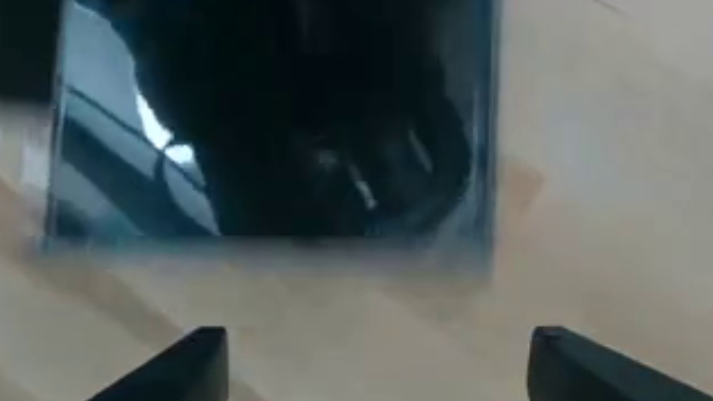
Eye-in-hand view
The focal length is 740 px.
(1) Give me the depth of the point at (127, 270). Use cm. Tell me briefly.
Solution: The point at (127, 270) sits about 21.5 cm away.
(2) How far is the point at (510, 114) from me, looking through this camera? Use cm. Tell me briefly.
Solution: Approximately 18.6 cm.
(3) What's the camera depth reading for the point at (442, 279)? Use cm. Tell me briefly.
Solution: Maybe 18.6 cm.
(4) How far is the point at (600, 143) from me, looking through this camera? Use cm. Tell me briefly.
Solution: Somewhere near 17.8 cm.
